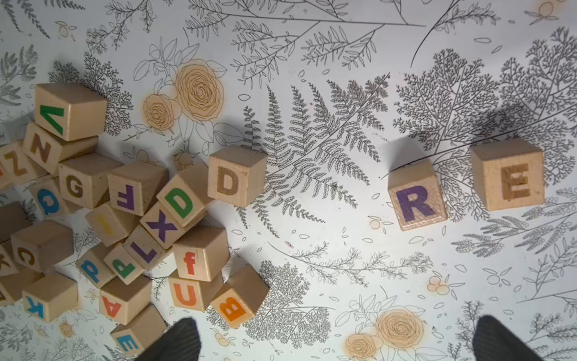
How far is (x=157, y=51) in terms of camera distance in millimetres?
221

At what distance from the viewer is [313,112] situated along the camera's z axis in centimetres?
19.4

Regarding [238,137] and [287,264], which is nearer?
[238,137]

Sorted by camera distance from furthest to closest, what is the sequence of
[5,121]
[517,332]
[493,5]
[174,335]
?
[5,121] > [517,332] > [493,5] > [174,335]

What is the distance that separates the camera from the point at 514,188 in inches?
5.46

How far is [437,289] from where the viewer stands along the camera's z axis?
0.20m

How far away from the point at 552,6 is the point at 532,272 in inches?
6.22

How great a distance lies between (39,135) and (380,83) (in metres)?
0.26

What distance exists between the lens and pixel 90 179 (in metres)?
0.24

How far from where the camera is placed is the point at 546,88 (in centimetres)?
14.1

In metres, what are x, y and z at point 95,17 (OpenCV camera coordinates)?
(-0.138, -0.112, 0.229)

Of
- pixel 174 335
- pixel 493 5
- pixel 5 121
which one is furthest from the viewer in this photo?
pixel 5 121

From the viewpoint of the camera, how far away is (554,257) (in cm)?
16.7

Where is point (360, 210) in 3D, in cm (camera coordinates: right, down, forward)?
(5.5, 2.1, 20.6)

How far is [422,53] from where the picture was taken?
6.24 inches

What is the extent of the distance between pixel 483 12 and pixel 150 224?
0.861ft

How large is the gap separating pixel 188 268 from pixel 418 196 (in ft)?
0.60

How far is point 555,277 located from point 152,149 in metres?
0.32

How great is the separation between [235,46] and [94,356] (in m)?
0.39

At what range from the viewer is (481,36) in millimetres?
145

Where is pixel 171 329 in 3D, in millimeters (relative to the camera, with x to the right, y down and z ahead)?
(-34, 42, 94)

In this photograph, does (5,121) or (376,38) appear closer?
(376,38)
